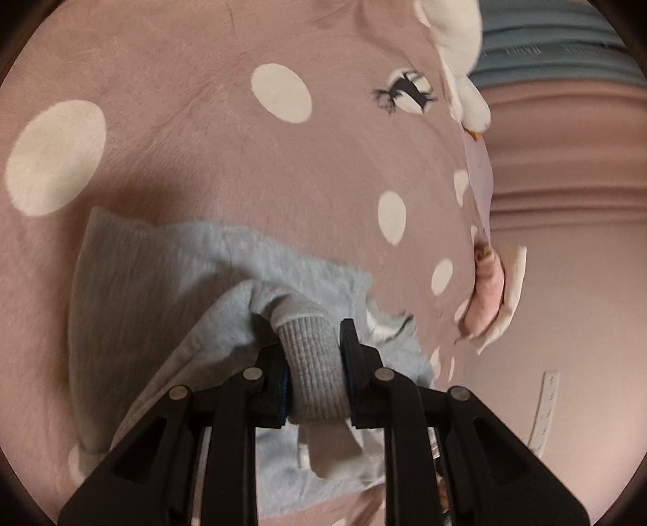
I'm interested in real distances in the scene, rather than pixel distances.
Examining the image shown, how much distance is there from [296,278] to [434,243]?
0.945 ft

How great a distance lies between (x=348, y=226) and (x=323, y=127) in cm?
9.9

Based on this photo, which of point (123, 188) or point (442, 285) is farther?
point (442, 285)

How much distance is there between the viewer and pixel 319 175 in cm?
20.5

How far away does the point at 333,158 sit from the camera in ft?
0.71

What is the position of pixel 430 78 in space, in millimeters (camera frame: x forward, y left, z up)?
(241, -142, 249)

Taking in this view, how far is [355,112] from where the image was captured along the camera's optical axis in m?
0.23

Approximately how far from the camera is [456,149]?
330mm

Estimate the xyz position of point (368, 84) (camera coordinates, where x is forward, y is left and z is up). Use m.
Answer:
(0.223, -0.050, 0.202)

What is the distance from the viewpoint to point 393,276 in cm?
30.4

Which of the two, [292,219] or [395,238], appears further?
[395,238]

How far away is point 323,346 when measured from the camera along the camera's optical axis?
0.09 m

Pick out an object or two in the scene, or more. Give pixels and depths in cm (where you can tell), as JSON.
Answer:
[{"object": "small grey sweatshirt", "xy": [170, 291]}, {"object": "pink polka-dot bedspread", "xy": [201, 141], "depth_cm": 12.7}]

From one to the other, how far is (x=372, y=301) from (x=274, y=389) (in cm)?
20.4

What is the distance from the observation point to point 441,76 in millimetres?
256

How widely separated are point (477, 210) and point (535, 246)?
0.96 m

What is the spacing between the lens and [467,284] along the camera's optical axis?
0.49m

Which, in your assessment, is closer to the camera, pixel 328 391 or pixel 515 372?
pixel 328 391
